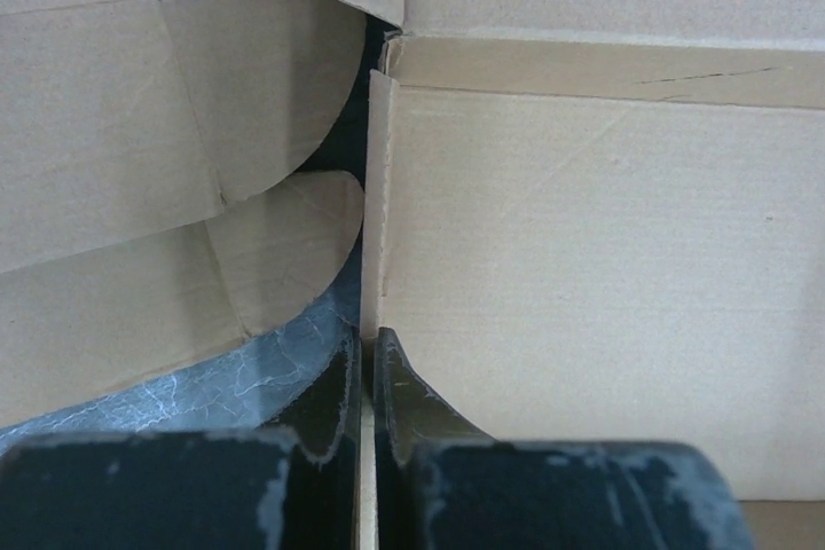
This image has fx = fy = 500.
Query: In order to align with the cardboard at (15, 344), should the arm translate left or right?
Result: Left.
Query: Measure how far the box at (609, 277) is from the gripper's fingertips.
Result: 11.5 cm.
